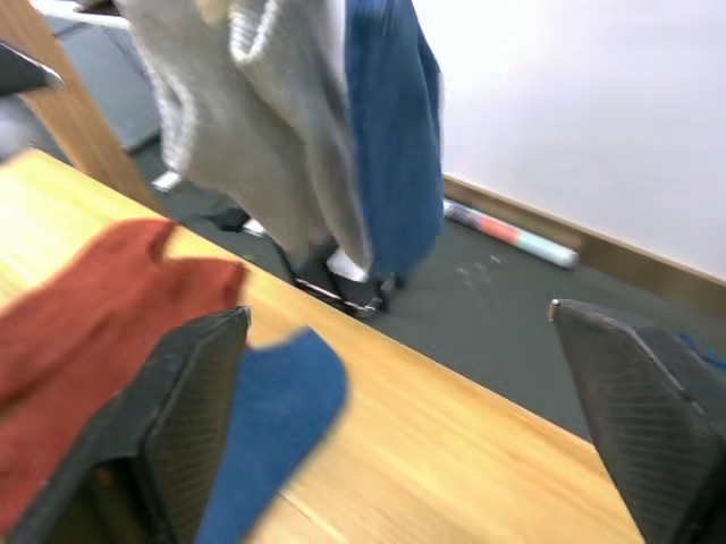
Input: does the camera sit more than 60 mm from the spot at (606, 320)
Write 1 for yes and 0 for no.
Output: 1
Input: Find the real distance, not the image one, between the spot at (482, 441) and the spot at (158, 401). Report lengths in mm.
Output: 211 mm
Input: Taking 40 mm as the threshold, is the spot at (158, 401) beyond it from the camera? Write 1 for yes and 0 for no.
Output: 1
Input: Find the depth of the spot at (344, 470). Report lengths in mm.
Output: 235 mm
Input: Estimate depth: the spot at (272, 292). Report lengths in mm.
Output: 304 mm
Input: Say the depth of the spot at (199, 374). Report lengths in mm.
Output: 71 mm
